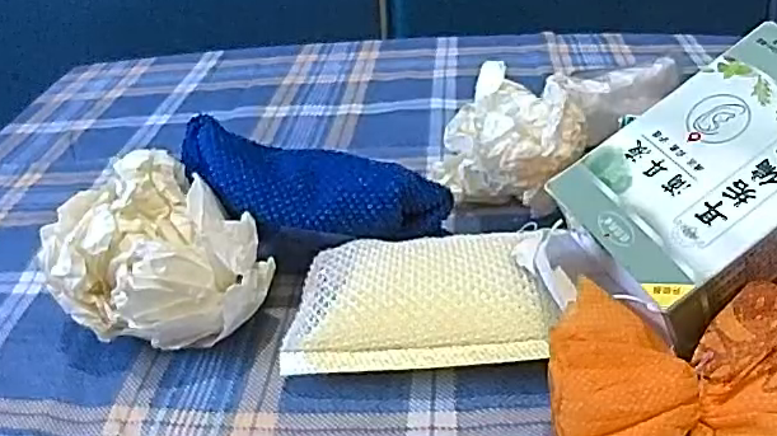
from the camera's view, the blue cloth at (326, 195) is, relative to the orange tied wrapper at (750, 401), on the left.
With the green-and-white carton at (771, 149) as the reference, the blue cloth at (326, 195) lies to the left in the picture.
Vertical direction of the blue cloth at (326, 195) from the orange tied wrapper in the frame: up
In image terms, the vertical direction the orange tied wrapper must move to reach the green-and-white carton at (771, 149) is up.
